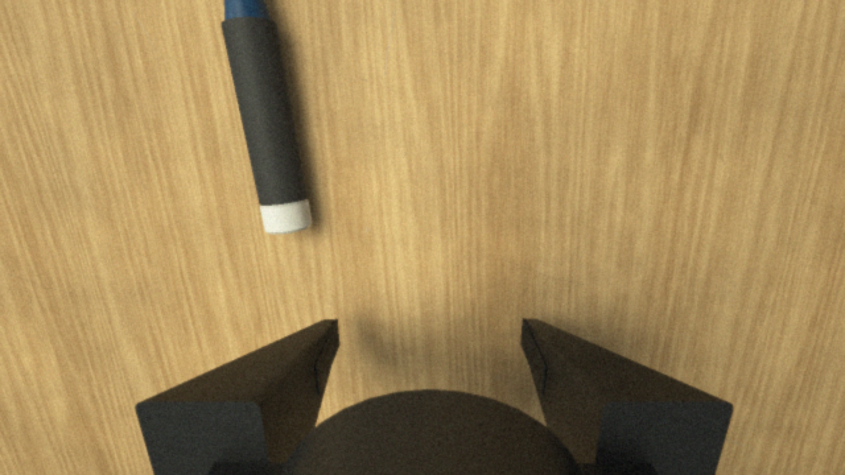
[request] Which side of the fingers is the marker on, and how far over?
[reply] 5.3 centimeters left
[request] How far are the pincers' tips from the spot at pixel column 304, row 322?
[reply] 5.6 centimeters
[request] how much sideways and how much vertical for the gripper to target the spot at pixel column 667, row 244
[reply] 8.8 centimeters right, then 3.2 centimeters up
